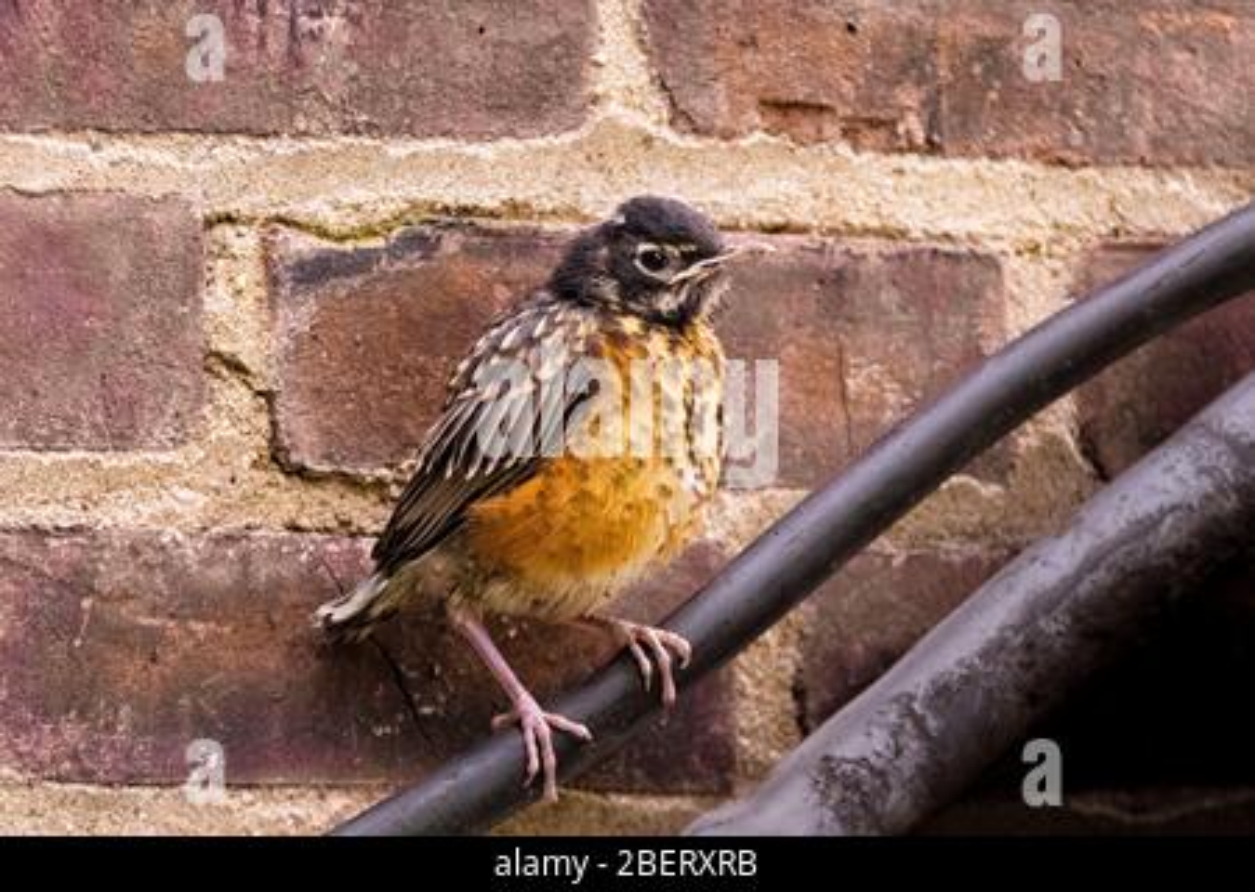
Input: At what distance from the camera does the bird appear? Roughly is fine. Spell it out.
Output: one thousand twenty-six millimetres
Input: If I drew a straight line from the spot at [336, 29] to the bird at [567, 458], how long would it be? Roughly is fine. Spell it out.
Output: one hundred thirty-four millimetres
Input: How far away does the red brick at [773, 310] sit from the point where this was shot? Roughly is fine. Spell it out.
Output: one thousand twenty-four millimetres
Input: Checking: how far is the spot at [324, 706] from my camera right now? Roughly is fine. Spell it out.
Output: nine hundred seventy-six millimetres
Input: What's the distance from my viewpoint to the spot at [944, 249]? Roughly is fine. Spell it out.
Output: one thousand twenty-two millimetres
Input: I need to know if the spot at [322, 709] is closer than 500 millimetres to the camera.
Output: no
